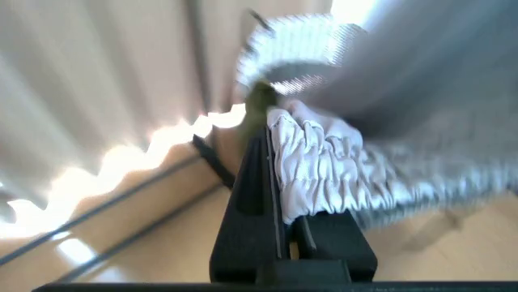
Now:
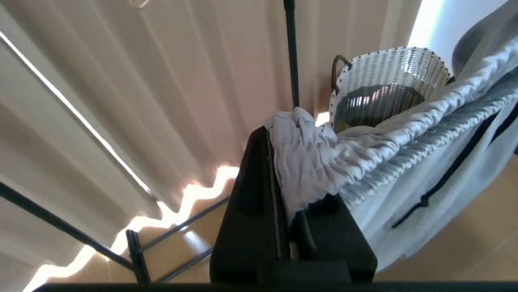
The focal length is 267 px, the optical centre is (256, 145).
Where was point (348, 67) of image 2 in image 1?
[270, 34]
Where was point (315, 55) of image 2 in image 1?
[237, 24]
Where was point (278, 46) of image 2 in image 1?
[189, 2]
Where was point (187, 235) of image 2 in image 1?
[65, 245]
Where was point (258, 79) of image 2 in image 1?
[166, 42]
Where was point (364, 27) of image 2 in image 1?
[291, 3]
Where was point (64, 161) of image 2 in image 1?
out of view
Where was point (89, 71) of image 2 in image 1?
out of view
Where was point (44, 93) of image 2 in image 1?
out of view
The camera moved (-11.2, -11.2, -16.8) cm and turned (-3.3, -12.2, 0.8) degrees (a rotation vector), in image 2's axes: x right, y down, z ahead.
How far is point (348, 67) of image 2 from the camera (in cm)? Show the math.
In image 1: (270, 34)
Lens distortion: small
Corrected for the turn = (270, 34) rotated by (3.3, 12.2, -0.8) degrees = (328, 11)
Shift in y = 11 − 67 = -56 px
Pixels from centre = 11 − 145 = -134 px
Depth = (focal length × move down − pixels from centre × move ahead) / shift = (267 × (-11.2) − (-134) × (-16.8)) / (-56) = (-2990.4 − 2251.2) / (-56) = -5241.6 / (-56) = 93.6 cm
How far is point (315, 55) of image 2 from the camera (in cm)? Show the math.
In image 1: (237, 24)
Lens distortion: small
Corrected for the turn = (237, 24) rotated by (3.3, 12.2, -0.8) degrees = (293, 4)
Shift in y = 4 − 55 = -51 px
Pixels from centre = 4 − 145 = -141 px
Depth = (focal length × move down − pixels from centre × move ahead) / shift = (267 × (-11.2) − (-141) × (-16.8)) / (-51) = (-2990.4 − 2368.8) / (-51) = -5359.2 / (-51) = 105.1 cm
